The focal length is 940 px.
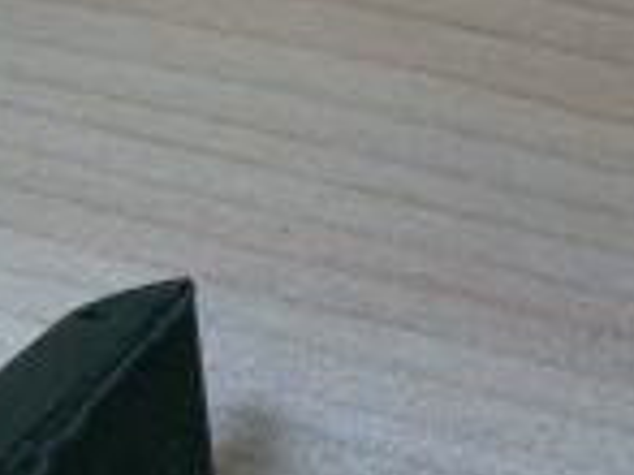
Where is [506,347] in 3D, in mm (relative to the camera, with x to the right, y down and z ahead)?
(23, 13, 109)

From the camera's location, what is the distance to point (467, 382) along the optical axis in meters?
0.11

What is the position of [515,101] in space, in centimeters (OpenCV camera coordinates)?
(2.7, -1.8, 12.5)

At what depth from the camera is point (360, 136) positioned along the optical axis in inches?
4.99

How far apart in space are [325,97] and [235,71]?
0.045 feet

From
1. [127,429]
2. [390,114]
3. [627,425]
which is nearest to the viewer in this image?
[127,429]

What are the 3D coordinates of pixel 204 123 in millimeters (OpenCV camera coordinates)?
(-14, -15, 132)

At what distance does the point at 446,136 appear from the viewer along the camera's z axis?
12.4 centimetres

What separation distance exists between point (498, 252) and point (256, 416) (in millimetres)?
35

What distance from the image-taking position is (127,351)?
0.257 feet

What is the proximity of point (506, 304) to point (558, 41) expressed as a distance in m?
0.04

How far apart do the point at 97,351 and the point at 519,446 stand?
0.05 m

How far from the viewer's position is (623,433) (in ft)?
0.33

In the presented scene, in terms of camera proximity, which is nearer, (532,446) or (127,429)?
(127,429)

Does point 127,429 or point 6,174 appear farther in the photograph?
point 6,174

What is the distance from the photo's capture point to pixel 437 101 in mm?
127

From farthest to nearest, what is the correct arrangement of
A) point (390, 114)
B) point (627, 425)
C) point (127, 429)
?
point (390, 114)
point (627, 425)
point (127, 429)

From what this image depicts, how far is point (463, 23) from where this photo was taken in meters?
0.13

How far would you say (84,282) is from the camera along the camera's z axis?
12.4cm

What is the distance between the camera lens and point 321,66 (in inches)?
5.25

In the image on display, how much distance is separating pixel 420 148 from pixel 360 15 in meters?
0.03

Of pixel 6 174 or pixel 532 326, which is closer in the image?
pixel 532 326
